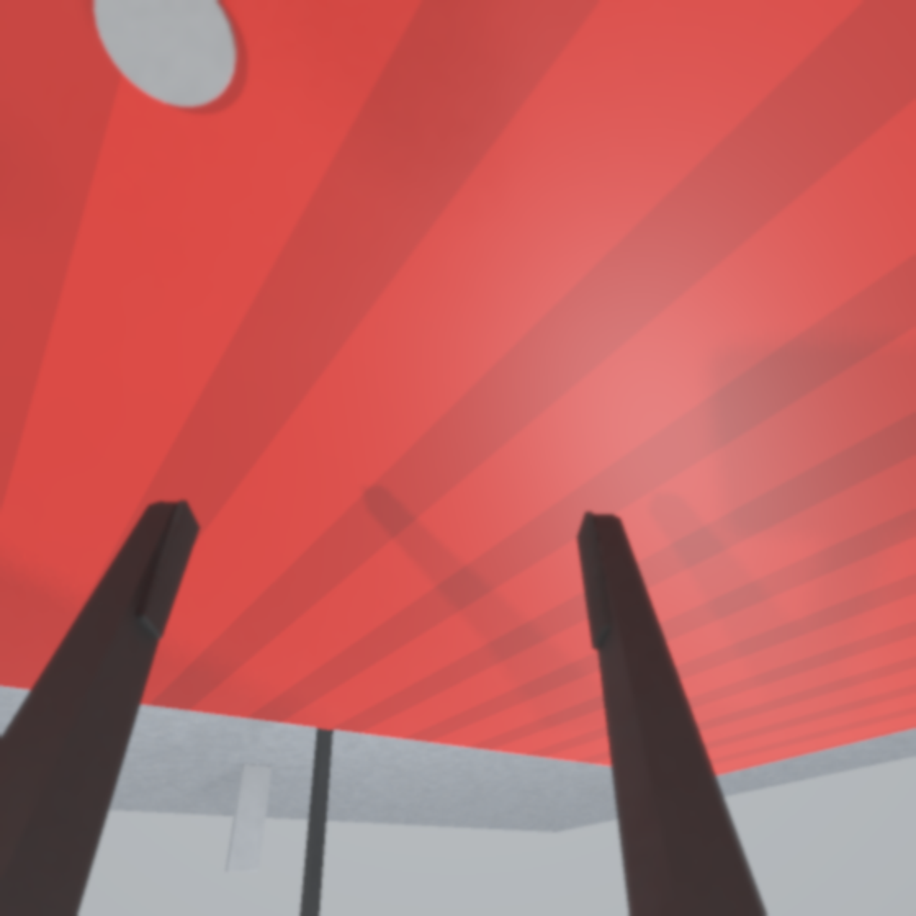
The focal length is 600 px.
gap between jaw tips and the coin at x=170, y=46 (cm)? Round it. Distance is 8 centimetres.
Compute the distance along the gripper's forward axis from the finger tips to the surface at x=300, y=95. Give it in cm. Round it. Around 4 centimetres to go.
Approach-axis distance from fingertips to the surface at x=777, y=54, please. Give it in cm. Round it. Around 4 centimetres to go.
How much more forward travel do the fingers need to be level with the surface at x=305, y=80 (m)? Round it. That'd be 0.04 metres.
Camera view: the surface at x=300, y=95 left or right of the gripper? My answer: left.
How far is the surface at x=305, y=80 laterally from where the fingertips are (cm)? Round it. For the surface at x=305, y=80: 1 centimetre left.
